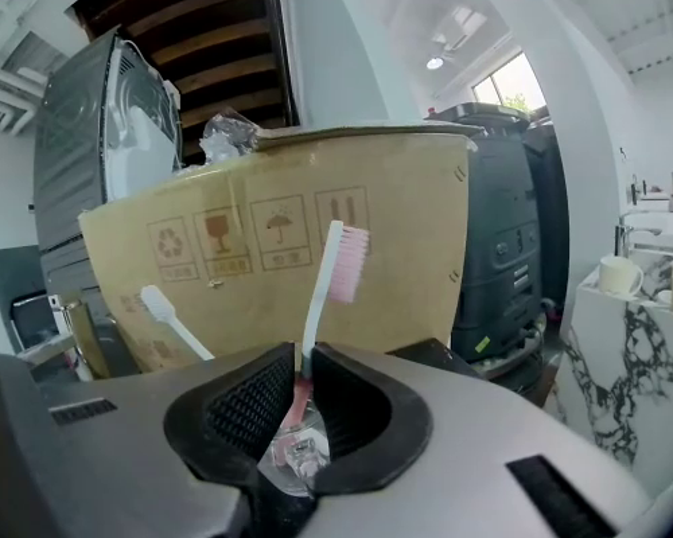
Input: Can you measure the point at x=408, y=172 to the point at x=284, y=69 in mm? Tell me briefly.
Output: ~1745 mm
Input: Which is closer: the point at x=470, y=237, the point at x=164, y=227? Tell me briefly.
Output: The point at x=164, y=227, I think.
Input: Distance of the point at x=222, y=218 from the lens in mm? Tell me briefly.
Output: Roughly 171 mm.
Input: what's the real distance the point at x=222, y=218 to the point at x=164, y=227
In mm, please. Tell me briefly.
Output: Roughly 71 mm in a straight line.
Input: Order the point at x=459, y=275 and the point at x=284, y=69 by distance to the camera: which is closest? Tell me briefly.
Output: Closer: the point at x=459, y=275
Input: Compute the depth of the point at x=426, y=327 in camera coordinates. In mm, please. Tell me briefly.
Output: 275 mm.
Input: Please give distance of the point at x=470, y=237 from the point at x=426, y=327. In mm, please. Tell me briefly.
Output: 479 mm
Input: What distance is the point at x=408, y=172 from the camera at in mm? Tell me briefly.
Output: Approximately 185 mm.
